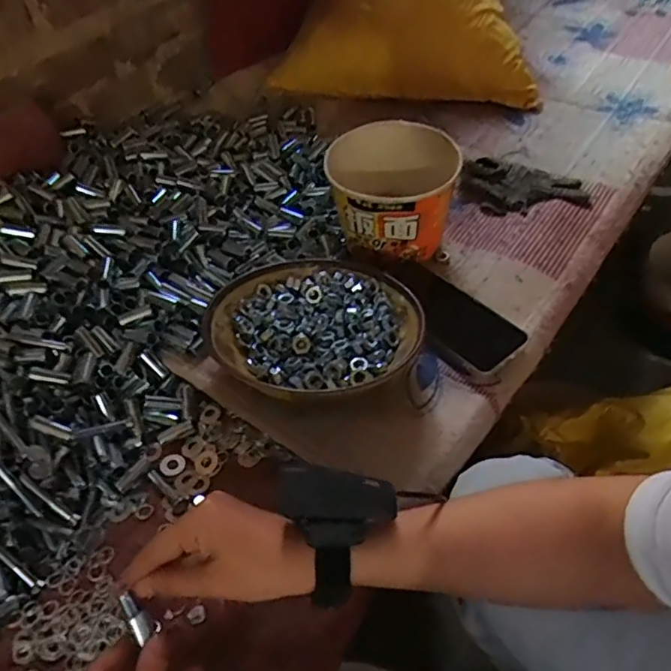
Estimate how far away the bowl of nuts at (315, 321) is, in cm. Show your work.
Opposite edges: (205, 329), (425, 329)
Real span ≈ 21.0 cm
Apparent span = 425 - 205 = 220 px
Focal length ≈ 580 px
Depth = focal length × real span / apparent span = 580 × 21.0 / 220 = 55.4 cm
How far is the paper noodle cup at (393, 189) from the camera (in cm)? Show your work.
Opposite edges: (397, 119), (398, 258)
Real span ≈ 15.5 cm
Apparent span = √((398 - 397)² + (258 - 119)²) = 139 px
Depth = focal length × real span / apparent span = 580 × 15.5 / 139 = 64.7 cm
